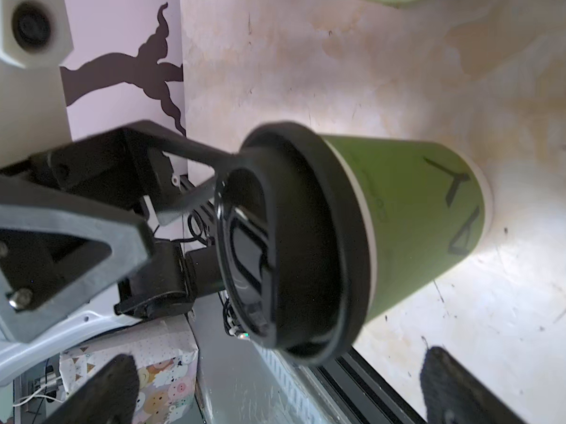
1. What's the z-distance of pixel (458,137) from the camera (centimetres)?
16.8 centimetres
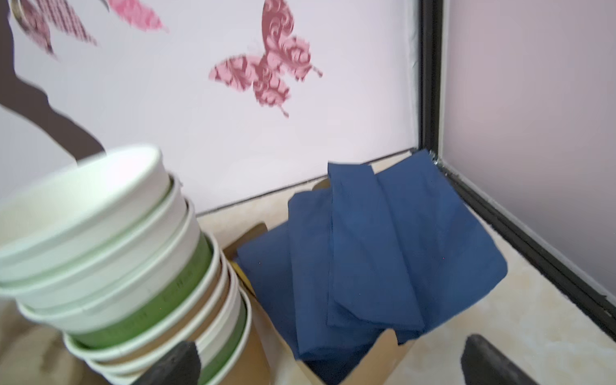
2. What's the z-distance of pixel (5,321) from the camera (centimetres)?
22.4 centimetres
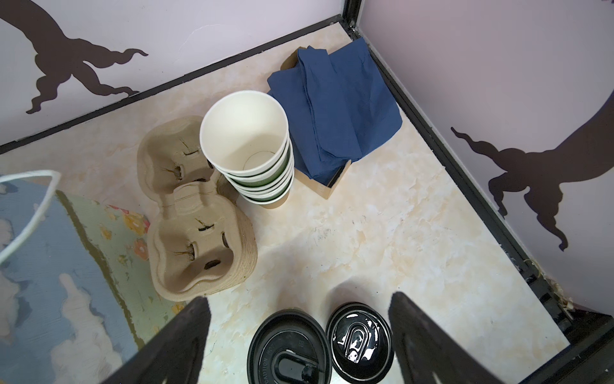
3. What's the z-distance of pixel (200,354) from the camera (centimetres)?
8.7 centimetres
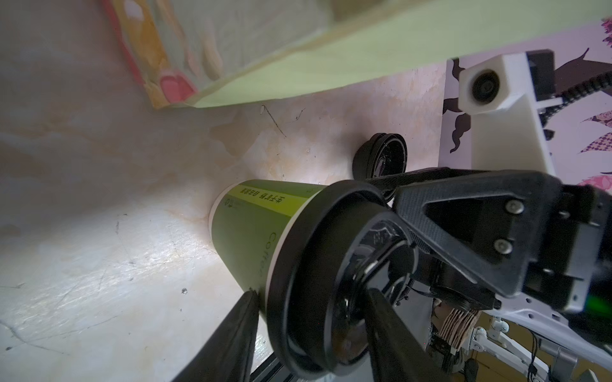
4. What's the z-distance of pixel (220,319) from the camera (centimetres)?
18.2 centimetres
